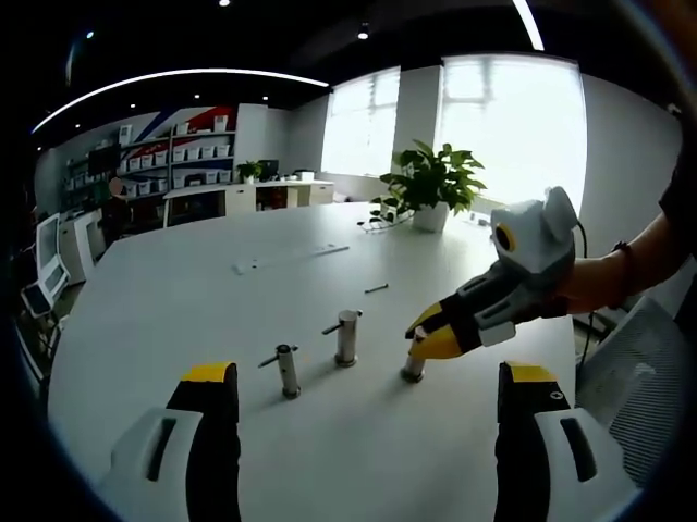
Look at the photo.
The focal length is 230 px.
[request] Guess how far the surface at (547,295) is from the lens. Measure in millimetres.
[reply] 149 millimetres
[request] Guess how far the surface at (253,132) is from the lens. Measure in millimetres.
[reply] 4243 millimetres
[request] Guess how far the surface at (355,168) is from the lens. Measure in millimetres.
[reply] 3578 millimetres
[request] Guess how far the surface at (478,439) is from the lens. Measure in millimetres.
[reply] 146 millimetres
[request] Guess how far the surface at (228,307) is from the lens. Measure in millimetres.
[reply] 303 millimetres
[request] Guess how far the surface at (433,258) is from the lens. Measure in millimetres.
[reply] 586 millimetres
